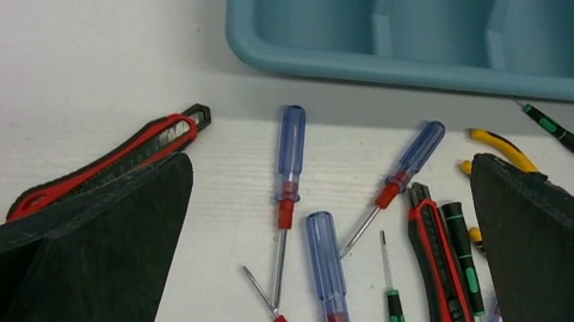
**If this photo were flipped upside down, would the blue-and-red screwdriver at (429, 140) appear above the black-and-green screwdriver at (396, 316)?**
no

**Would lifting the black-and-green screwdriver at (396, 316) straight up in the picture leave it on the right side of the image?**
yes

